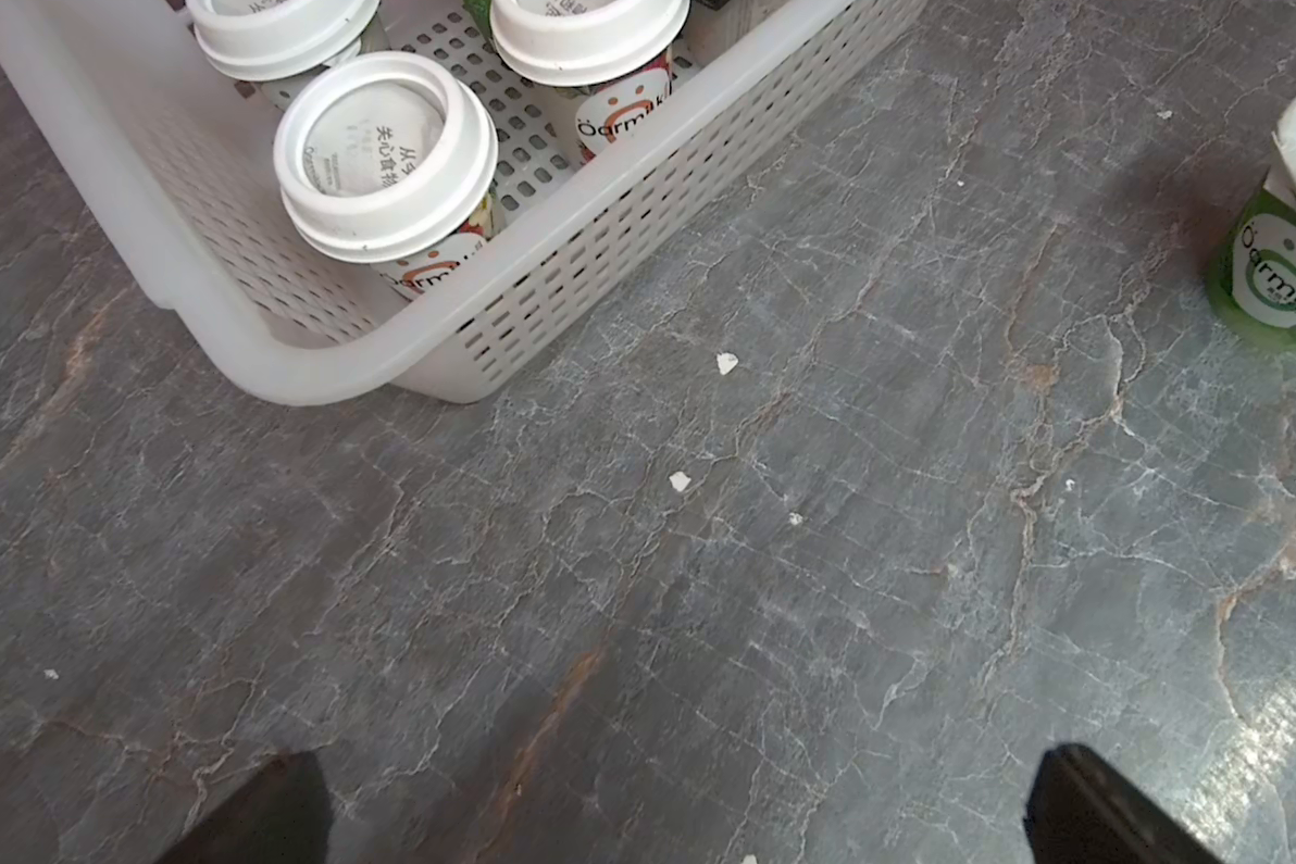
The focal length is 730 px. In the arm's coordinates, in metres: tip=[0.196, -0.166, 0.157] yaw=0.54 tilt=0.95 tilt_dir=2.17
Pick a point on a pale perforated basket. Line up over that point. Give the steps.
Pale perforated basket: at (505, 334)
Going straight down, the gripper lands at: (725, 775)
Error right in the image ≈ -0.067 m
Error up in the image ≈ 0.122 m
Image right, in the arm's axes = (cos(yaw), sin(yaw)) = (cos(0.54), sin(0.54)) = (0.858, 0.514)
Image up, in the arm's axes = (-sin(yaw), cos(yaw)) = (-0.514, 0.858)
Move = error right × image right + error up × image up = -0.067 × (0.858, 0.514) + 0.122 × (-0.514, 0.858) = (-0.120, 0.070) m
New position = tip + move = (0.196, -0.166) + (-0.120, 0.070) = (0.076, -0.096) m
Distance to move = √((-0.120)² + 0.070²) = 0.139 m
Lined up already (within 0.02 m)? 0.139 ≥ 0.02, so no
